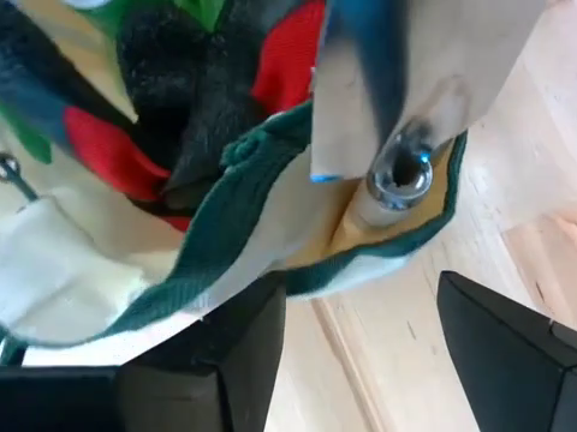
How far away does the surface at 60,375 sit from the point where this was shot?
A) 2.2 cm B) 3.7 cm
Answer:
B
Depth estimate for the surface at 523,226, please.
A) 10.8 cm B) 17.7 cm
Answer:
B
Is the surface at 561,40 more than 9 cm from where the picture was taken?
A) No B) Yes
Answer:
B
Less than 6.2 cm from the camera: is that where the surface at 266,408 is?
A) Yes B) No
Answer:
B
